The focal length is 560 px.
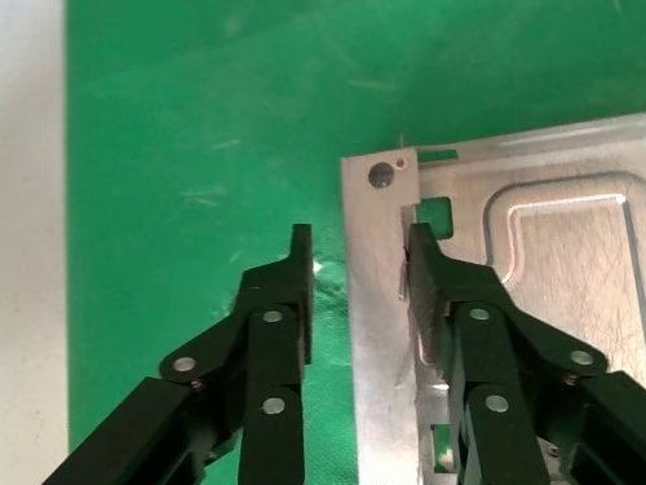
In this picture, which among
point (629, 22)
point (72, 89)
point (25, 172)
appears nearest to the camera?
point (629, 22)

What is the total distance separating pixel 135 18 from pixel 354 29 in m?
0.109

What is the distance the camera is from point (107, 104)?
257 millimetres

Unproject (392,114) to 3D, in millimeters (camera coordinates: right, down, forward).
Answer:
(26, -49, 213)

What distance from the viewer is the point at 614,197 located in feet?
0.600

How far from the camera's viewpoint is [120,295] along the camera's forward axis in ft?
0.781

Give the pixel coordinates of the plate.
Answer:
(576, 261)

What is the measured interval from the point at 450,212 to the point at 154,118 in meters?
0.137

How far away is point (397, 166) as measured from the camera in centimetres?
18.1

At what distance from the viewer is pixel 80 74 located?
26.5 cm

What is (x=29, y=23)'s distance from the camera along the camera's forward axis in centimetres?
41.9

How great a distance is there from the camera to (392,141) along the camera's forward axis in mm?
211

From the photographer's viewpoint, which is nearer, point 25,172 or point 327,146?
point 327,146

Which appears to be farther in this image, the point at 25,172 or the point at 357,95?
the point at 25,172

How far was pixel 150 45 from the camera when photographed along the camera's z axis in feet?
0.835

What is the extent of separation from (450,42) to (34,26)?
1.135 ft

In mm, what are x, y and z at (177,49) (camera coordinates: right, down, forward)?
(-65, -86, 249)

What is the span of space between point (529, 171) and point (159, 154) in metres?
0.151
